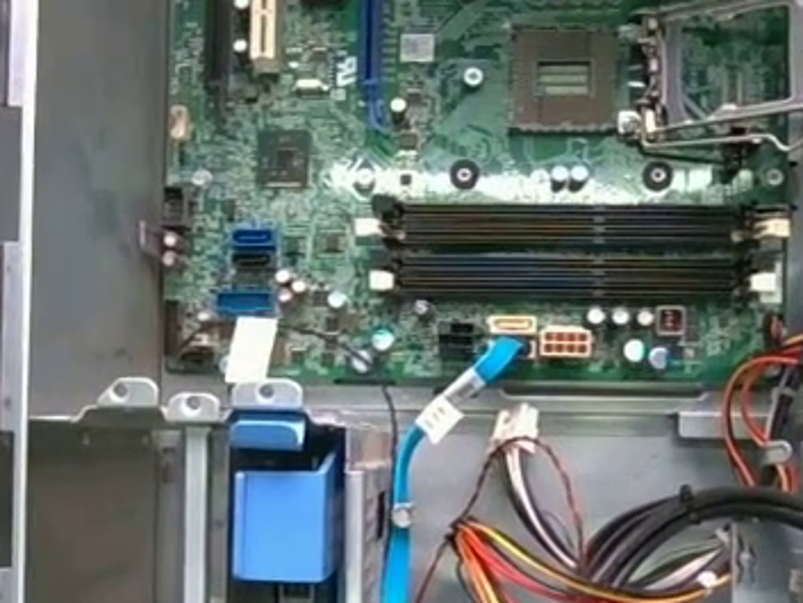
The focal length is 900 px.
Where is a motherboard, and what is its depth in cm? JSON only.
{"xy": [481, 101], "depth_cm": 36.0}
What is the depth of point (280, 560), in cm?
21.7
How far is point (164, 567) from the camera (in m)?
0.380
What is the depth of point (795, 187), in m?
0.358
